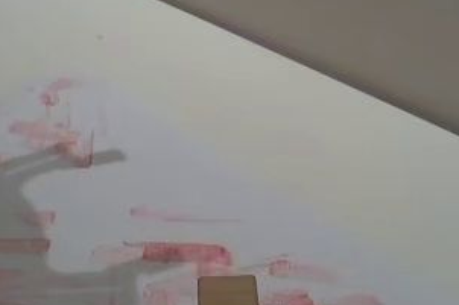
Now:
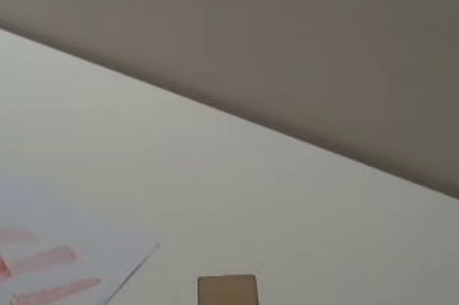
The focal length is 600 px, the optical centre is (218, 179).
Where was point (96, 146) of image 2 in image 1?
[380, 185]
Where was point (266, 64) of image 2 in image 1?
out of view
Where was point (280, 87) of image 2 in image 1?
out of view
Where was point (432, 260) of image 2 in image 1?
out of view
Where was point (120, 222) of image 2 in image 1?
[422, 275]
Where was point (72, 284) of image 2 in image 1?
out of view
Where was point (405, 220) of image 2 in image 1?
out of view
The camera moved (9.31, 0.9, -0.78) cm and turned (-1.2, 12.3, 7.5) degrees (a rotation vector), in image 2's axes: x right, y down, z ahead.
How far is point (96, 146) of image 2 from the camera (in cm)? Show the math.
Match in image 1: (380, 185)
Lens distortion: small
Without the rotation = (380, 185) rotated by (1.2, -12.3, -7.5) degrees = (246, 160)
Disparity in x = 246 - 96 = 150 px
Pixels from centre = 246 - 218 = 28 px
Depth = (focal length · move right - pixels from centre · move ahead) / disparity = (600 · 9.31 - 28 · (-0.78)) / 150 = (5586 - (-21.84)) / 150 = 5607.84 / 150 = 37.4 cm
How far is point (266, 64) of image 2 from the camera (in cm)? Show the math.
Match in image 1: out of view, so can't triangulate
Estimated depth ≈ 42.2 cm
